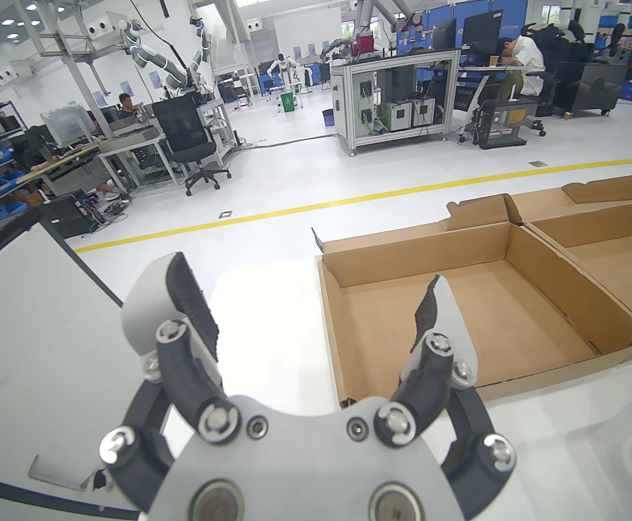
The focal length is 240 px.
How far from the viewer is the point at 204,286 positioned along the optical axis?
5.148ft

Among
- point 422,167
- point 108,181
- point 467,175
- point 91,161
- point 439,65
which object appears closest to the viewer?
point 467,175

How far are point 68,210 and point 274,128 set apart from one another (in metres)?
3.471

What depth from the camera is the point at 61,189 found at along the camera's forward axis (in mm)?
2533

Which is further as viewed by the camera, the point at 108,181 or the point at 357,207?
the point at 108,181

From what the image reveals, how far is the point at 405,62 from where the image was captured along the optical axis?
2.350 meters

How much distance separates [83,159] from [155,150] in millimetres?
869

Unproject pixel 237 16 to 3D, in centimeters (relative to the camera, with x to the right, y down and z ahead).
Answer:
(-154.3, -537.5, 474.1)

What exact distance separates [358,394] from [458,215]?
46.2 cm

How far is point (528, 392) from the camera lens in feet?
0.785

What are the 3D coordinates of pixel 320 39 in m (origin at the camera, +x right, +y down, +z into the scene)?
(0.262, -4.757, 4.751)

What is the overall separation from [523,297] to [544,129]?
3.979m

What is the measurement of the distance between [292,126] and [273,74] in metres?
2.515

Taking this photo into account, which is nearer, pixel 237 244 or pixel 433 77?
pixel 237 244

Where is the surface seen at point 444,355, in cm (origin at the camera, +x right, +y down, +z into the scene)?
(4.5, 3.0, 7.6)

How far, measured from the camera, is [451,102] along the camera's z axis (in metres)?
2.603

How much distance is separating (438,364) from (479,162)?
292.4cm

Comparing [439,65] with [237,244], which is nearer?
[237,244]

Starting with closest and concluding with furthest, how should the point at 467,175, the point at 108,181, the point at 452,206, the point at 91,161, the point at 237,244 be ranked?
the point at 452,206, the point at 237,244, the point at 467,175, the point at 91,161, the point at 108,181

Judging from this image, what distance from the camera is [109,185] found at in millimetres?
3241

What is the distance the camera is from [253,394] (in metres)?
0.304

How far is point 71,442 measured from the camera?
0.348m

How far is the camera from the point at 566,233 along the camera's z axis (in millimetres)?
365
